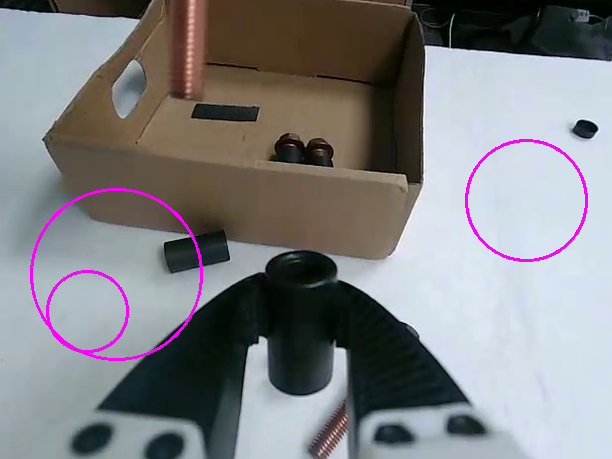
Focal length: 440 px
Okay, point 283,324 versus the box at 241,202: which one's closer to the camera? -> point 283,324
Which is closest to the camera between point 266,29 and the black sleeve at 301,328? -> black sleeve at 301,328
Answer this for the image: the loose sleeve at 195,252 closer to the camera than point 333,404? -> No
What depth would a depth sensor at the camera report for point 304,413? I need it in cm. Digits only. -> 20.5
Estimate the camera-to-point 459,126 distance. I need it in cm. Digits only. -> 34.0
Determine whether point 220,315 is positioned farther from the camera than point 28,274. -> No
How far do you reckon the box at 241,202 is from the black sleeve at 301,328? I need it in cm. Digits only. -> 12.6
